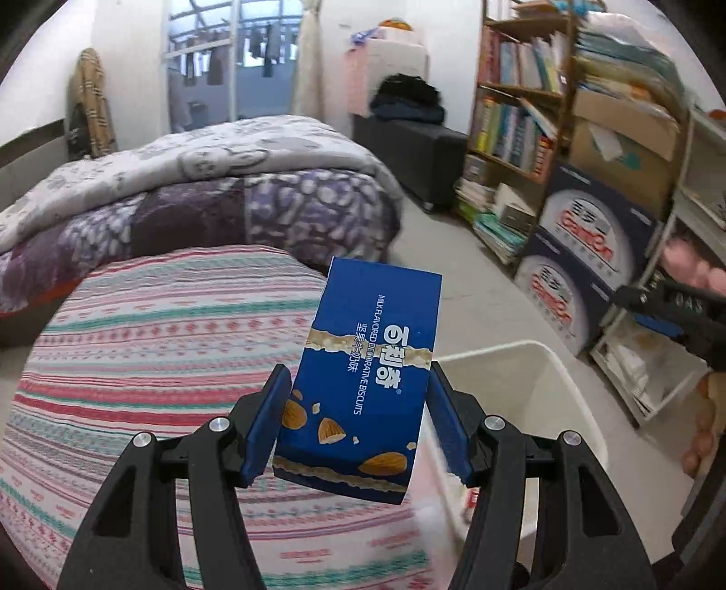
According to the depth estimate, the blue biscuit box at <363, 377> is 4.2 inches from the camera.
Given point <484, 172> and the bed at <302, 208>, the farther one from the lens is point <484, 172>.
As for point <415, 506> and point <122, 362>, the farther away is point <122, 362>.
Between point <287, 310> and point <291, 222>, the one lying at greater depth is point <291, 222>.
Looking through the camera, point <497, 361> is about 12.9 inches away.
